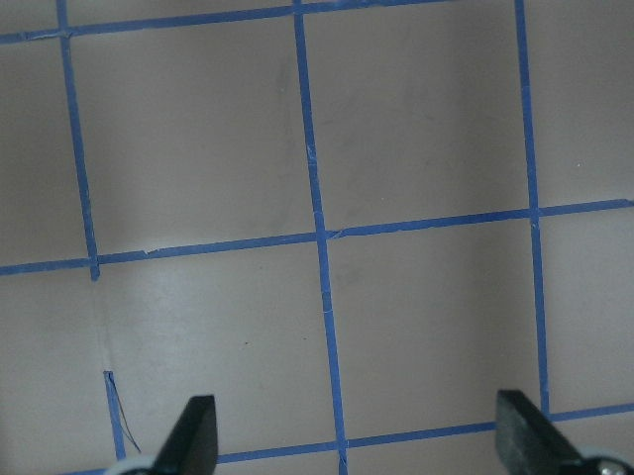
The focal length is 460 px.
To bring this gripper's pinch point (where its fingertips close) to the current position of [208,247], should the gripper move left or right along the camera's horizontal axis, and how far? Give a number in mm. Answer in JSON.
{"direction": "left", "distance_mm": 131}

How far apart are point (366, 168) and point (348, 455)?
0.33m

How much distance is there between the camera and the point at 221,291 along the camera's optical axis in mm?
503

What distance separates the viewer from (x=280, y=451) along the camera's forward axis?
0.52m

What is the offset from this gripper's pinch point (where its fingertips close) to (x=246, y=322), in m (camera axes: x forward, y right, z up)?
(0.347, -0.092, -0.036)

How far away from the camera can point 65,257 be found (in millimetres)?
492

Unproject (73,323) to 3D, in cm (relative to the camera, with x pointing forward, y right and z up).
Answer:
(49.9, -26.6, -9.3)

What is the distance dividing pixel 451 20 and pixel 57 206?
46.1cm

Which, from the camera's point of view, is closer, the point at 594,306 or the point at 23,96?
the point at 23,96

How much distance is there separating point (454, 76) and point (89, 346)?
0.49 meters

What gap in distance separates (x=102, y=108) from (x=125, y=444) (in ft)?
1.21

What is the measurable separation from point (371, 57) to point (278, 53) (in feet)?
0.32

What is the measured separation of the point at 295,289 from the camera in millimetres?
506

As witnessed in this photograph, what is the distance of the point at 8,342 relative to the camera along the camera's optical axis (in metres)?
0.50

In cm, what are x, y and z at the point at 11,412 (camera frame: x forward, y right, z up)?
(50.4, -33.9, -19.3)

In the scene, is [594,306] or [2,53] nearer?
[2,53]

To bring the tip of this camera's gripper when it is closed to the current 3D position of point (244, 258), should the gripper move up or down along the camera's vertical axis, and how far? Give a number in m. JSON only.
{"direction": "up", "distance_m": 0.035}

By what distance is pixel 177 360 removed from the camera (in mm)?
507

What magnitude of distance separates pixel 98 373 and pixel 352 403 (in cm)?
28.2

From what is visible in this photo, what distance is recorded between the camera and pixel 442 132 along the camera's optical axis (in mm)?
499

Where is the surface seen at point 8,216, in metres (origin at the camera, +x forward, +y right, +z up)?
(0.486, -0.329, 0.023)

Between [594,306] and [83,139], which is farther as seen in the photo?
[594,306]

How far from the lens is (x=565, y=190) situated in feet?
1.67

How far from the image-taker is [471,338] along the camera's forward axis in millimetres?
520

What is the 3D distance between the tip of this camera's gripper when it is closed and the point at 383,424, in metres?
0.40
